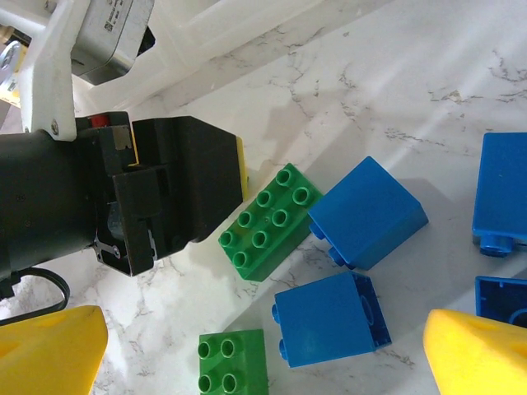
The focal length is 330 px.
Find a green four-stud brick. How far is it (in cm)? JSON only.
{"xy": [234, 364], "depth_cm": 16.5}
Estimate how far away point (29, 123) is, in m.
0.136
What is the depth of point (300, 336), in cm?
13.8
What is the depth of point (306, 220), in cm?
17.1
